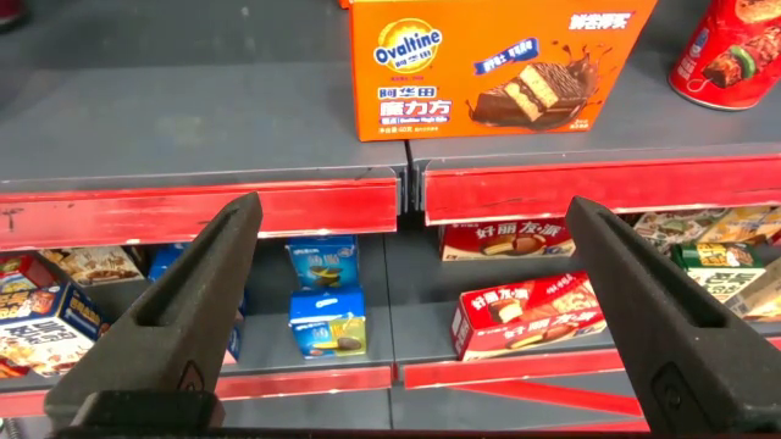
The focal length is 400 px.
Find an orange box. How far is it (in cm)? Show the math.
Pixel: (489, 73)
Endpoints: (353, 70), (620, 70)
Apparent size = 620 − 353 = 267 px
True size ≈ 17.5 cm
Distance = focal length × true size ÷ apparent size = 400 × 17.5 ÷ 267 = 26.2 cm
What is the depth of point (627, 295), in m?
0.09
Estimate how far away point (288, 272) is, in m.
0.63
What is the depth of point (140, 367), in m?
0.07
